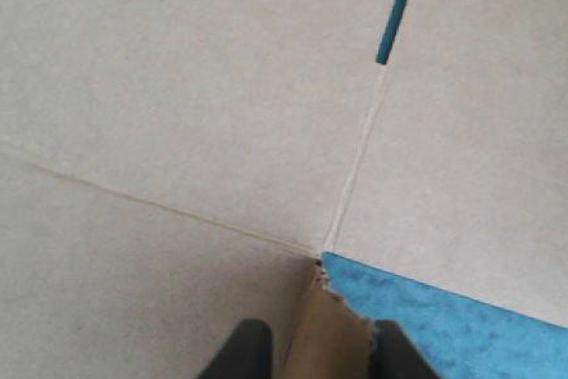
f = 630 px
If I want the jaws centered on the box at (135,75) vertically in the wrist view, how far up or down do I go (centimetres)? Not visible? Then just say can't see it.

up: 4.2

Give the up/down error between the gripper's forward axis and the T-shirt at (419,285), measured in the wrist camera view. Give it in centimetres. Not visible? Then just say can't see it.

can't see it

